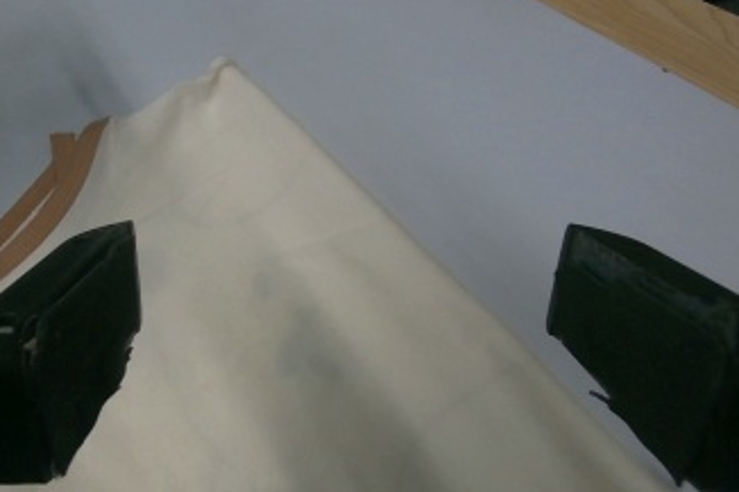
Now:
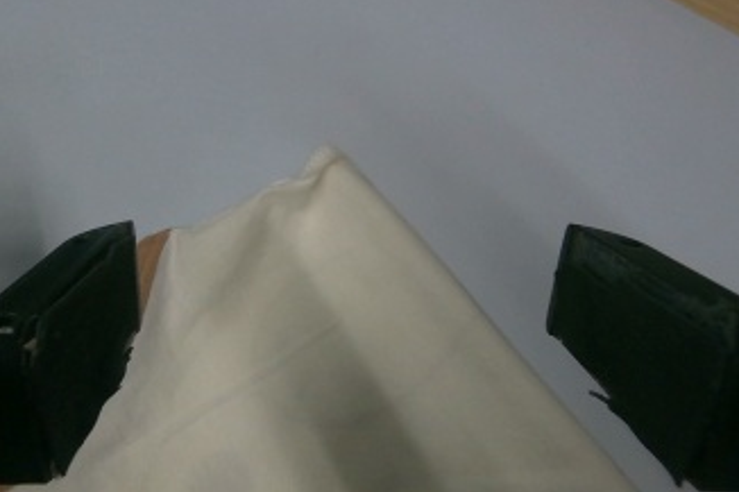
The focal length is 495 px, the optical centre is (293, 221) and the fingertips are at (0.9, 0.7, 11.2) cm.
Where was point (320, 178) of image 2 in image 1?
[217, 76]
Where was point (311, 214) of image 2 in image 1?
[214, 104]
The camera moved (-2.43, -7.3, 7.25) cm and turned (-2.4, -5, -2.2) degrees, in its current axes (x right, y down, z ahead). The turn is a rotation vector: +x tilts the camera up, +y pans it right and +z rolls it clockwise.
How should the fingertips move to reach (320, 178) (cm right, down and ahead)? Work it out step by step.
Same point in image 1: (217, 76)
Lens distortion: small
Corrected for the turn = (217, 76) rotated by (2.4, 5, 2.2) degrees = (266, 53)
Disparity in y = 53 - 178 = -125 px
Pixels from centre = 53 - 221 = -168 px
Depth = (focal length · move down - pixels from centre · move ahead) / disparity = (495 · (-7.3) - (-168) · 7.25) / (-125) = (-3613.5 - (-1218)) / (-125) = -2395.5 / (-125) = 19.2 cm
Right of the camera = (x - centre x) · depth / focal length = (320 - 293) · 19.2 / 495 = 1.0 cm
Down from the camera = (y - centre y) · depth / focal length = (178 - 221) · 19.2 / 495 = -1.7 cm
From the fingertips = (right, down, depth) - fingertips = (1.0, -1.7, 19.2) - (0.9, 0.7, 11.2) = (0.1, -2.4, 8.0) cm
Would closing now pinch that exact spot? no
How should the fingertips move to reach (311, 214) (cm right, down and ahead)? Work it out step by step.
Same point in image 1: (214, 104)
Lens distortion: small
Corrected for the turn = (214, 104) rotated by (2.4, 5, 2.2) degrees = (262, 81)
Disparity in y = 81 - 214 = -133 px
Pixels from centre = 81 - 221 = -140 px
Depth = (focal length · move down - pixels from centre · move ahead) / disparity = (495 · (-7.3) - (-140) · 7.25) / (-133) = (-3613.5 - (-1015)) / (-133) = -2598.5 / (-133) = 19.5 cm
Right of the camera = (x - centre x) · depth / focal length = (311 - 293) · 19.5 / 495 = 0.7 cm
Down from the camera = (y - centre y) · depth / focal length = (214 - 221) · 19.5 / 495 = -0.3 cm
From the fingertips = (right, down, depth) - fingertips = (0.7, -0.3, 19.5) - (0.9, 0.7, 11.2) = (-0.2, -1.0, 8.3) cm
Would closing now pinch that exact spot? no
